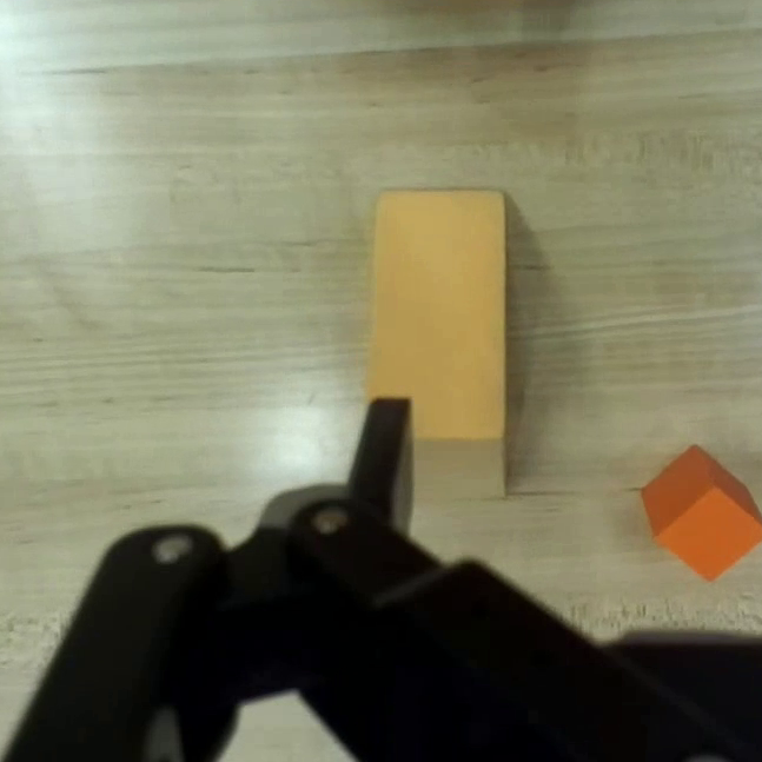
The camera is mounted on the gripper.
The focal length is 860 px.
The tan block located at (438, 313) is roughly 4 centimetres across.
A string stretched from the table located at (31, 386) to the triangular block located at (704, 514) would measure 22 centimetres.
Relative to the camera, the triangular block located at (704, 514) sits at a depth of 27 centimetres.
